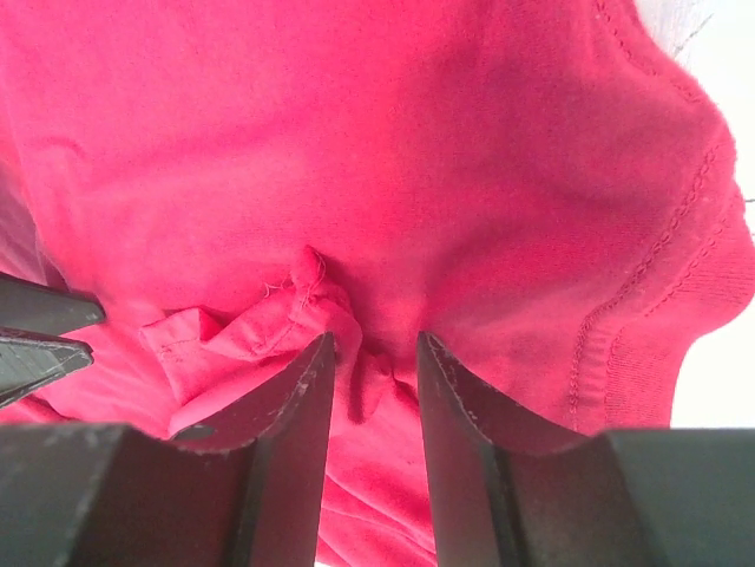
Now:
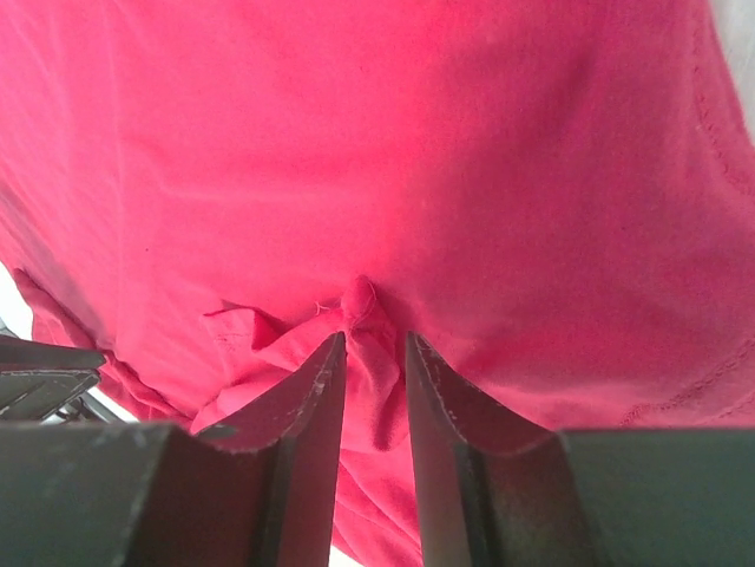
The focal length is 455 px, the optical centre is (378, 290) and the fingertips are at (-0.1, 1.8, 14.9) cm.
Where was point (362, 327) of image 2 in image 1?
[318, 294]
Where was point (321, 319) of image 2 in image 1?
[272, 299]
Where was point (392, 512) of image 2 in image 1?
[373, 499]
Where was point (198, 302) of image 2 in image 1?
[136, 318]
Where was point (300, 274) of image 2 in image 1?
[239, 259]
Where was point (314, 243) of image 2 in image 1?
[250, 222]
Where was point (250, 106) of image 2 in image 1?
[164, 86]
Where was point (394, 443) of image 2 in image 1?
[367, 413]
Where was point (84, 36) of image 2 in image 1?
out of view
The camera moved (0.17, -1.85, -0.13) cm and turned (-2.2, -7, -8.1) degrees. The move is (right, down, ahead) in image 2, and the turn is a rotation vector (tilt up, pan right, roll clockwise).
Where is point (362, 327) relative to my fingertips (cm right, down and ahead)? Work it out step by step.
Same point in image 1: (318, 294)
Lens distortion: small
Without the rotation = (318, 294) rotated by (2.2, 7, 8.1) degrees = (375, 272)
Shift in y = 272 - 327 = -55 px
Pixels from centre = 272 - 290 = -18 px
Depth = (focal length * move down - pixels from centre * move ahead) / shift = (455 * (-1.85) - (-18) * (-0.13)) / (-55) = (-841.75 - 2.34) / (-55) = -844.09 / (-55) = 15.3 cm
Right of the camera = (x - centre x) * depth / focal length = (362 - 378) * 15.3 / 455 = -0.5 cm
Down from the camera = (y - centre y) * depth / focal length = (327 - 290) * 15.3 / 455 = 1.2 cm
Offset = (right, down, depth) - fingertips = (-0.5, 1.2, 15.3) - (-0.1, 1.8, 14.9) = (-0.4, -0.6, 0.4) cm
If I closed now, would that point be between the fingertips? maybe
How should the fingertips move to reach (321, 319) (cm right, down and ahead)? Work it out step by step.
Same point in image 1: (272, 299)
Lens distortion: small
Without the rotation = (272, 299) rotated by (2.2, 7, 8.1) degrees = (330, 271)
Shift in y = 271 - 319 = -48 px
Pixels from centre = 271 - 290 = -19 px
Depth = (focal length * move down - pixels from centre * move ahead) / shift = (455 * (-1.85) - (-19) * (-0.13)) / (-48) = (-841.75 - 2.47) / (-48) = -844.22 / (-48) = 17.6 cm
Right of the camera = (x - centre x) * depth / focal length = (321 - 378) * 17.6 / 455 = -2.2 cm
Down from the camera = (y - centre y) * depth / focal length = (319 - 290) * 17.6 / 455 = 1.1 cm
Offset = (right, down, depth) - fingertips = (-2.2, 1.1, 17.6) - (-0.1, 1.8, 14.9) = (-2.1, -0.7, 2.7) cm
If I closed now, would that point be between the fingertips? no
